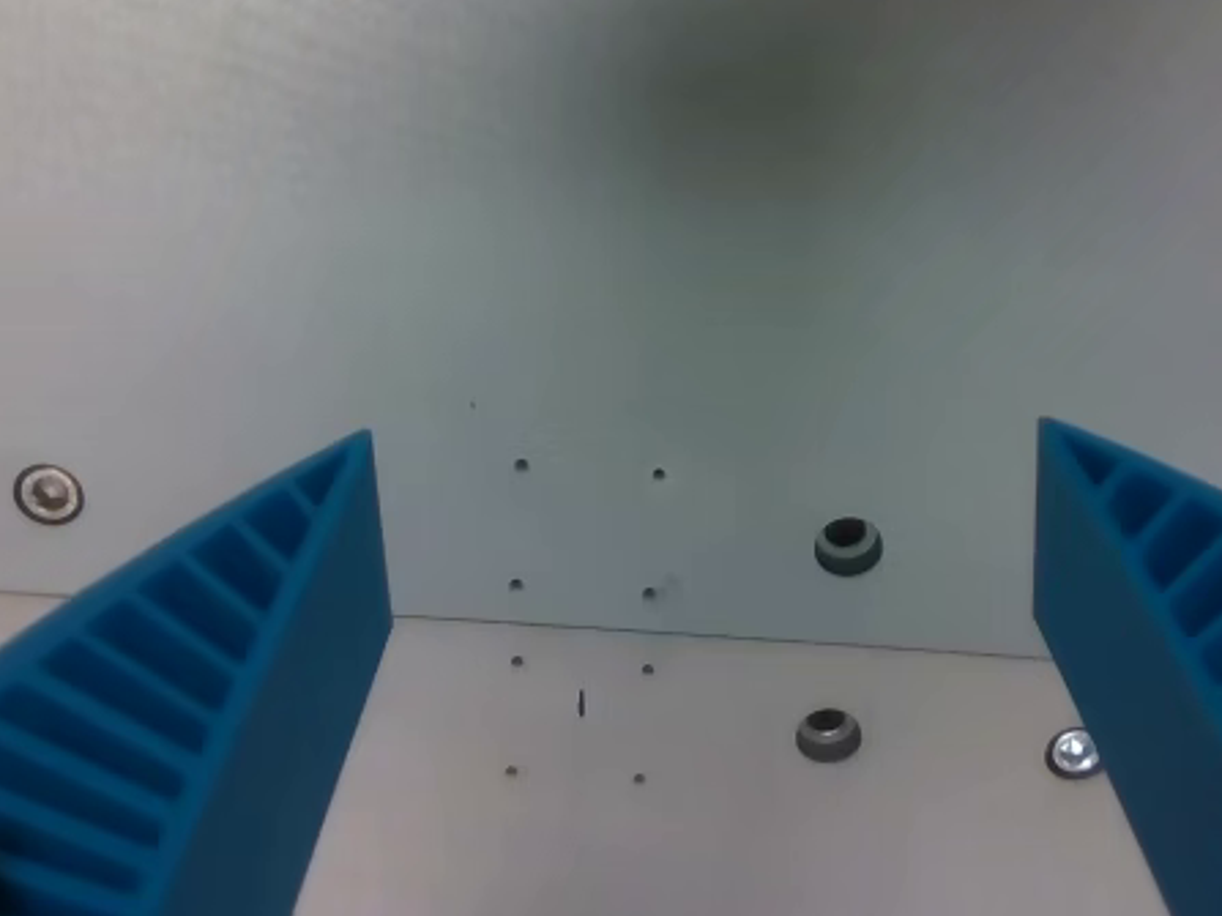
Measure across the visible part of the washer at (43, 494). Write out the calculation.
Real size ≈ 1.4 cm
Opposite edges: (15, 494), (83, 494)
Apparent size = 83 - 15 = 68 px
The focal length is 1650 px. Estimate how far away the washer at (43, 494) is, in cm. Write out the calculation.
Depth = focal length · real size / apparent size = 1650 · 1.4 / 68 = 34.0 cm
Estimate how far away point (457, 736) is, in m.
0.368
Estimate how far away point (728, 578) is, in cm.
35.2
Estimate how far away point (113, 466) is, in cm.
33.8
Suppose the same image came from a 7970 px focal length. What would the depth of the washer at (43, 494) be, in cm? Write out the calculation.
Depth = focal length · real size / apparent size = 7970 · 1.4 / 68 = 164.1 cm
